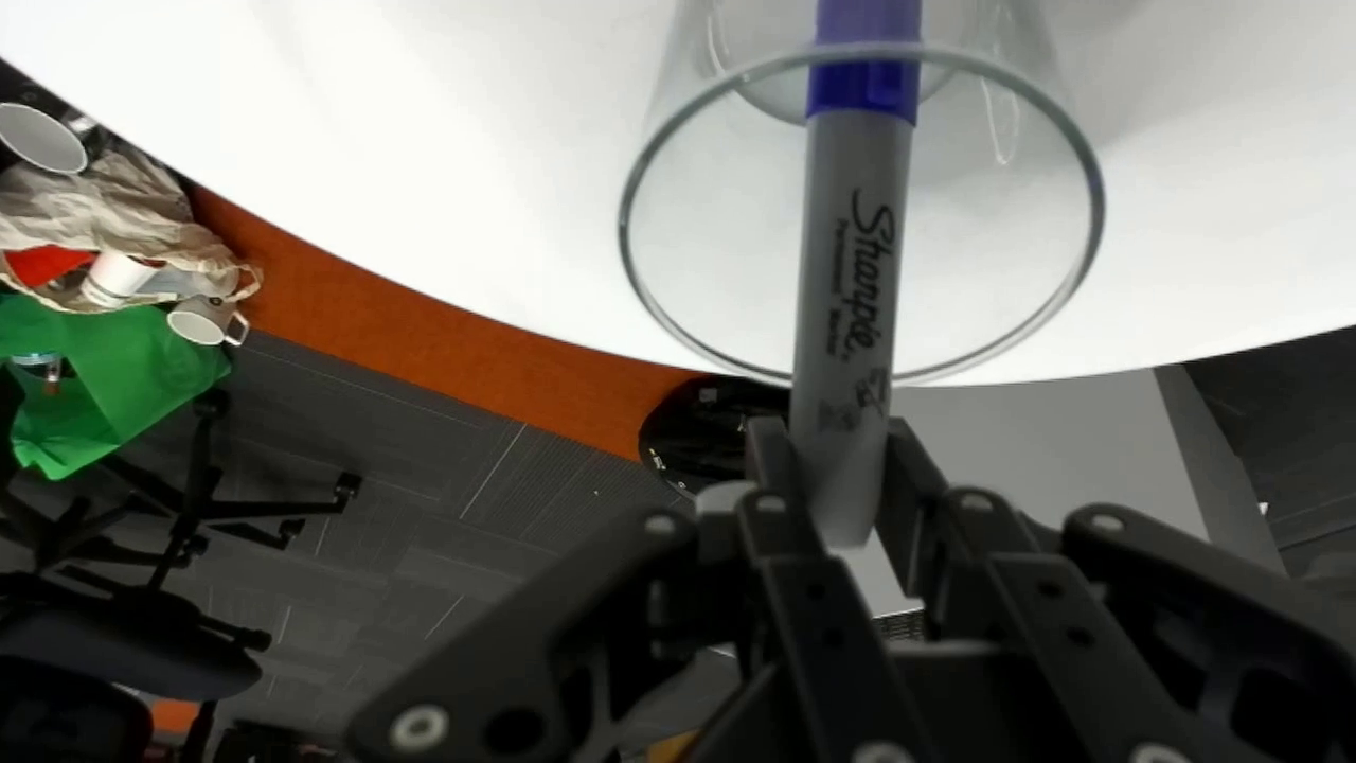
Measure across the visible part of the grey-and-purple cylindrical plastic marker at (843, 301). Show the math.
Real size ≈ 1.9 cm
Opposite edges: (798, 298), (897, 306)
Size in the image = √((897 - 798)² + (306 - 298)²) = 99 px
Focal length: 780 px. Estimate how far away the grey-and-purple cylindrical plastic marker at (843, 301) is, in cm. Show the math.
Depth = focal length · real size / size in the image = 780 · 1.9 / 99 = 15.0 cm
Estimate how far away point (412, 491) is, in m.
2.174
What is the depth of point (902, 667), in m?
0.093
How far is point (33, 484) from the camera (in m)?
2.268
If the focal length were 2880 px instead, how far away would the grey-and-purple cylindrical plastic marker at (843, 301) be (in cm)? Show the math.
Depth = focal length · real size / size in the image = 2880 · 1.9 / 99 = 55.3 cm
